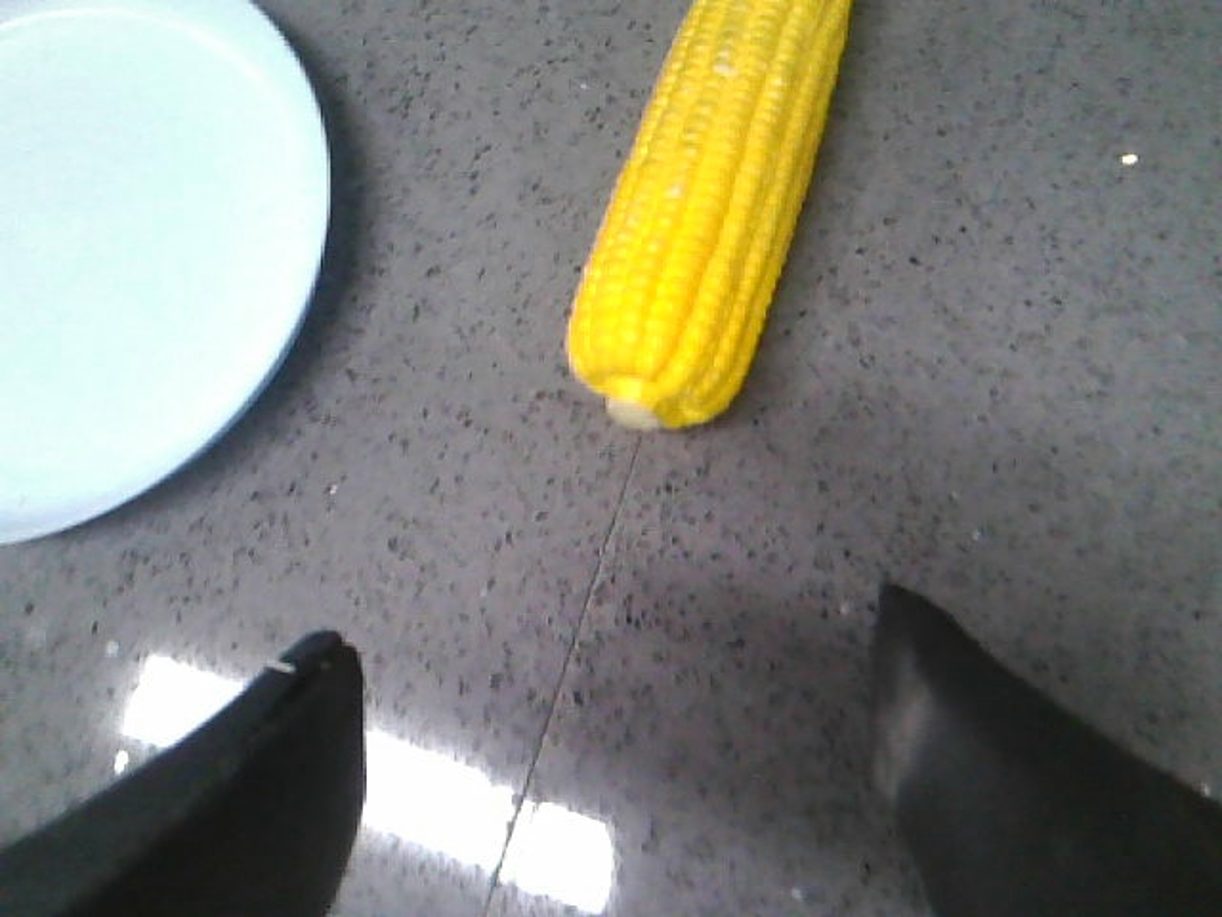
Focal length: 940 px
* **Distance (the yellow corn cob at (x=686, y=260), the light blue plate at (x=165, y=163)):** 172 mm.
